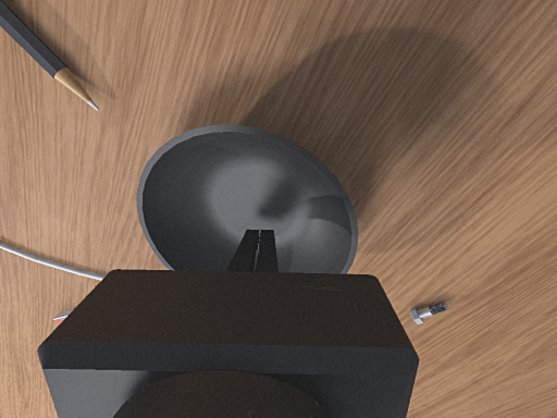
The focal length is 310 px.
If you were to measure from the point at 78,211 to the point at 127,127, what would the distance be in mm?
83

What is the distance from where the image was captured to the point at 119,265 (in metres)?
0.237

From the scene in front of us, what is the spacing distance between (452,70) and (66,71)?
0.179 metres

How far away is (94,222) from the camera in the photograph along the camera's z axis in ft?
0.711

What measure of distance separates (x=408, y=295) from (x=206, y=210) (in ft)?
0.458

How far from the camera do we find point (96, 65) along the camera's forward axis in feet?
0.511

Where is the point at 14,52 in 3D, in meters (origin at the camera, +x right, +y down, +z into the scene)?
(-0.136, -0.080, 0.160)

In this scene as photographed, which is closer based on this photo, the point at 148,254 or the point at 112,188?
the point at 112,188

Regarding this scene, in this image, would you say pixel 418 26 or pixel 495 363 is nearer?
pixel 418 26

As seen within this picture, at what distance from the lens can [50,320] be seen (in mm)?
301

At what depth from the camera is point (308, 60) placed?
137mm

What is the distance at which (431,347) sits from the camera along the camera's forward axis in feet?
0.734

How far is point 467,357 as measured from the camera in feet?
0.730

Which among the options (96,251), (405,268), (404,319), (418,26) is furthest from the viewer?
(96,251)

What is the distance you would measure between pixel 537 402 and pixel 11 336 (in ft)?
1.622

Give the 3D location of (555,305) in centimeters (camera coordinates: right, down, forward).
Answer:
(16.4, 5.7, 18.4)

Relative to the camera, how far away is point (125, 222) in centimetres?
21.1
